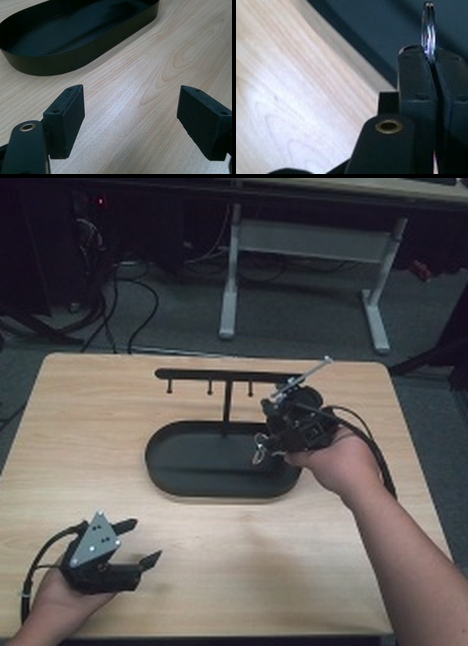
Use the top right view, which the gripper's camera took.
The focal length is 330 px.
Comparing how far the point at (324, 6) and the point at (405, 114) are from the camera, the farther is the point at (324, 6).
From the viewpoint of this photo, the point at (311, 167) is 27 centimeters away.
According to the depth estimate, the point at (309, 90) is 28 centimeters from the camera.
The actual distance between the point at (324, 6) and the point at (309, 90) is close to 7 centimeters.
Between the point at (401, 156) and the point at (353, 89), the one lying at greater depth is the point at (353, 89).
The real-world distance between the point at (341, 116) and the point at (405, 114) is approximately 19 centimeters.
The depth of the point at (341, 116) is 27 centimeters.
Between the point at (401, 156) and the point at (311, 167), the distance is 22 centimeters.
